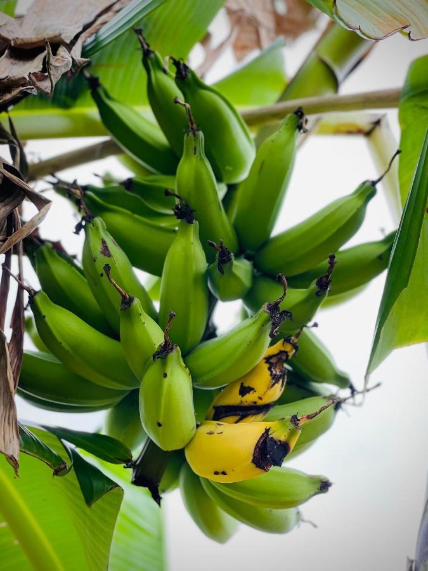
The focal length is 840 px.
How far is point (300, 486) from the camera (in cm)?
56.9
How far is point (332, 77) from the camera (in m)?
0.81
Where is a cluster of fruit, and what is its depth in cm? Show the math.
Position in the image: (197, 274)
Edge pixels: (140, 34), (227, 537)
Size in pixels = √((227 − 140)² + (537 − 34)²) = 510 px
Real size ≈ 37.0 cm
Distance from the camera = focal length × real size / size in pixels = 840 × 37.0 / 510 = 60.9 cm
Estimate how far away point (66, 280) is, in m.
0.61
